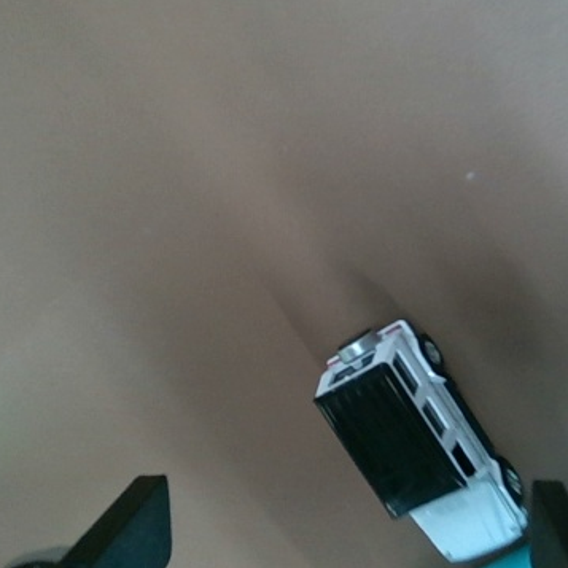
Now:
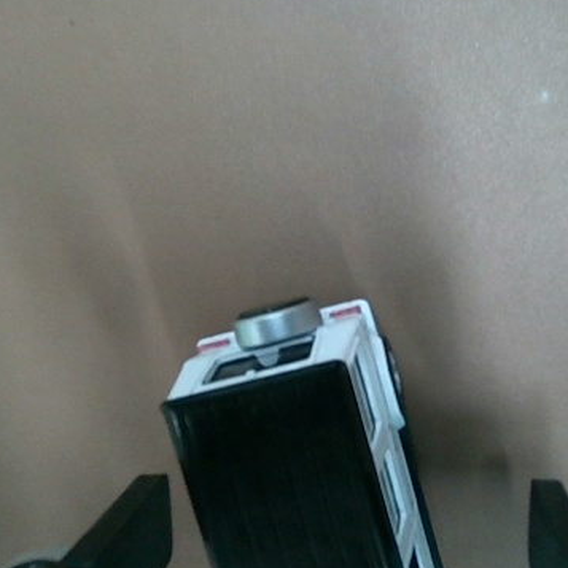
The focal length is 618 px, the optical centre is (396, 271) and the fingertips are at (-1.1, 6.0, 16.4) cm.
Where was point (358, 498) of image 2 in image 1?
[413, 425]
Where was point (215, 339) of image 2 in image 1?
[337, 356]
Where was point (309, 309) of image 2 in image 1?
[371, 335]
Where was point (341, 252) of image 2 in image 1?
[388, 293]
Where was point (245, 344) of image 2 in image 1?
[345, 361]
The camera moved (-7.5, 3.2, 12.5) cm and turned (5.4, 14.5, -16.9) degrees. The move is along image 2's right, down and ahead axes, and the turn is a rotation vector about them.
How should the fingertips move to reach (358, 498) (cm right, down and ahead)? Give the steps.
Match in image 1: (413, 425)
Lens distortion: small
Corrected for the turn = (413, 425) rotated by (-5.4, -14.5, 16.9) degrees = (196, 469)
Disparity in x = 196 − 358 = -162 px
Pixels from centre = 196 − 396 = -200 px
Depth = (focal length × move right − pixels from centre × move ahead) / disparity = (618 × (-7.5) − (-200) × 12.5) / (-162) = (-4635 − (-2500)) / (-162) = -2135 / (-162) = 13.2 cm
Right of the camera = (x − centre x) × depth / focal length = (358 − 396) × 13.2 / 618 = -0.8 cm
Down from the camera = (y − centre y) × depth / focal length = (498 − 271) × 13.2 / 618 = 4.8 cm
From the fingertips = (right, down, depth) − fingertips = (-0.8, 4.8, 13.2) − (-1.1, 6.0, 16.4) = (0.3, -1.2, -3.2) cm
Would the fingertips close on that exact spot? maybe
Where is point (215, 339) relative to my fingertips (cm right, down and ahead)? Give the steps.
Match in image 1: (337, 356)
Lens distortion: small
Corrected for the turn = (337, 356) rotated by (-5.4, -14.5, 16.9) degrees = (138, 376)
Disparity in x = 138 − 215 = -77 px
Pixels from centre = 138 − 396 = -258 px
Depth = (focal length × move right − pixels from centre × move ahead) / disparity = (618 × (-7.5) − (-258) × 12.5) / (-77) = (-4635 − (-3225)) / (-77) = -1410 / (-77) = 18.3 cm
Right of the camera = (x − centre x) × depth / focal length = (215 − 396) × 18.3 / 618 = -5.4 cm
Down from the camera = (y − centre y) × depth / focal length = (339 − 271) × 18.3 / 618 = 2.0 cm
From the fingertips = (right, down, depth) − fingertips = (-5.4, 2.0, 18.3) − (-1.1, 6.0, 16.4) = (-4.3, -4.0, 1.9) cm
Would the fingertips close on that exact spot? no
